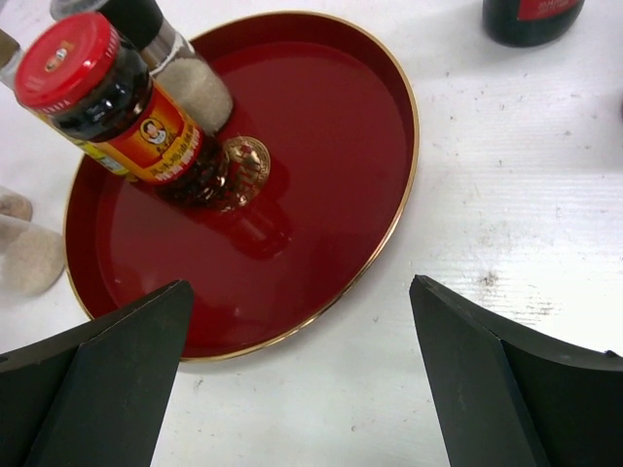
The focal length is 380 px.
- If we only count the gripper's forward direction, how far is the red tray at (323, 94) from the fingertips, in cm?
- 20.9 cm
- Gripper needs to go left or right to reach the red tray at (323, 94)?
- Right
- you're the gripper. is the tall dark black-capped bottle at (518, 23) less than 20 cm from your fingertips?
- No
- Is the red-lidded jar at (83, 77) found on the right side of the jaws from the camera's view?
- No
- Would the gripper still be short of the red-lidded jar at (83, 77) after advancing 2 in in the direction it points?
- Yes
